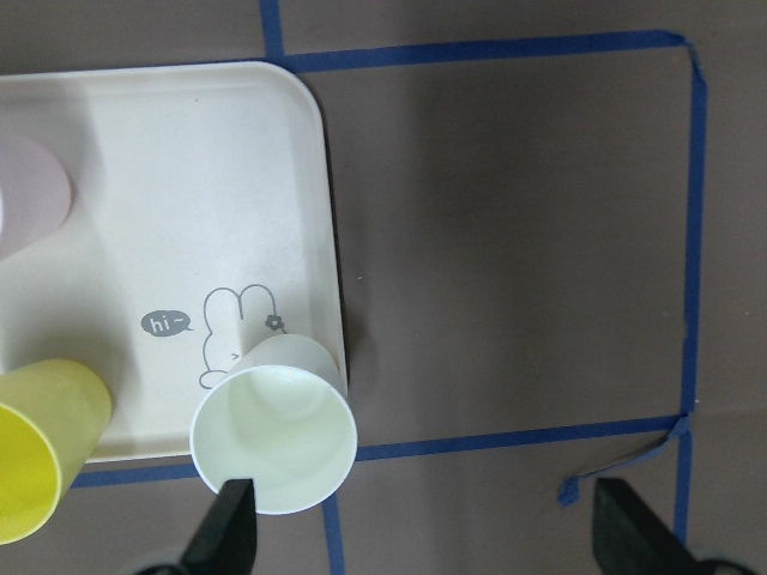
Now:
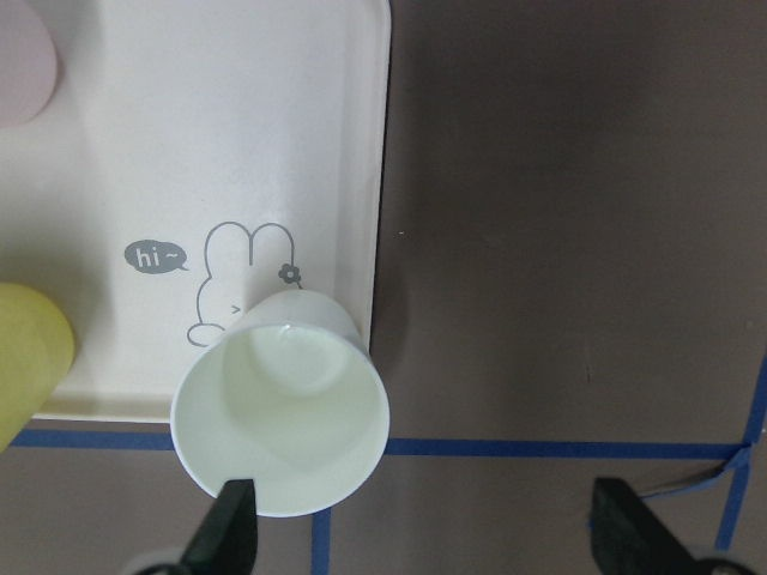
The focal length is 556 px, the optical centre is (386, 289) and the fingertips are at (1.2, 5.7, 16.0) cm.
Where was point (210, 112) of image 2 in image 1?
[192, 205]
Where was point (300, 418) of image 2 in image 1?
[297, 437]
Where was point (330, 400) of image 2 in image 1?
[320, 420]
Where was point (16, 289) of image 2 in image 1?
[62, 363]
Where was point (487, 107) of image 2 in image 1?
[411, 171]
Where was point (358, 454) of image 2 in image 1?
[340, 460]
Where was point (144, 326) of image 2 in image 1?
[164, 378]
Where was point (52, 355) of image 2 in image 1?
[95, 410]
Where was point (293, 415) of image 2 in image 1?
[291, 435]
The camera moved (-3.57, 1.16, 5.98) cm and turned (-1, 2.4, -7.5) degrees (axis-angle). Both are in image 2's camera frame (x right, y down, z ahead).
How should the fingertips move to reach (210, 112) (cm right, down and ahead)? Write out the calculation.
Match in image 1: (192, 205)
Lens distortion: small
With the camera's turn undone = (192, 205) rotated by (1, -2.4, 7.5) degrees = (178, 167)
Disparity in y = 167 - 112 = 55 px
Pixels from centre = 167 - 289 = -122 px
Depth = (focal length * move down - pixels from centre * move ahead) / disparity = (556 * 1.16 - (-122) * 5.98) / 55 = (644.96 - (-729.56)) / 55 = 1374.52 / 55 = 25.0 cm
Right of the camera = (x - centre x) * depth / focal length = (210 - 386) * 25.0 / 556 = -7.9 cm
Down from the camera = (y - centre y) * depth / focal length = (112 - 289) * 25.0 / 556 = -8.0 cm
Offset = (right, down, depth) - fingertips = (-7.9, -8.0, 25.0) - (1.2, 5.7, 16.0) = (-9.1, -13.7, 9.0) cm
Between the fingers? no
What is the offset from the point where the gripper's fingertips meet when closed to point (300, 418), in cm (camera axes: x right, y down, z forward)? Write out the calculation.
Match in image 1: (297, 437)
Lens distortion: small
With the camera's turn undone = (297, 437) rotated by (1, -2.4, 7.5) degrees = (255, 413)
Disparity in x = 255 - 300 = -45 px
Pixels from centre = 255 - 386 = -131 px
Depth = (focal length * move right - pixels from centre * move ahead) / disparity = (556 * (-3.57) - (-131) * 5.98) / (-45) = (-1984.92 - (-783.38)) / (-45) = -1201.54 / (-45) = 26.7 cm
Right of the camera = (x - centre x) * depth / focal length = (300 - 386) * 26.7 / 556 = -4.1 cm
Down from the camera = (y - centre y) * depth / focal length = (418 - 289) * 26.7 / 556 = 6.2 cm
Offset = (right, down, depth) - fingertips = (-4.1, 6.2, 26.7) - (1.2, 5.7, 16.0) = (-5.3, 0.5, 10.7) cm
Between the fingers? no
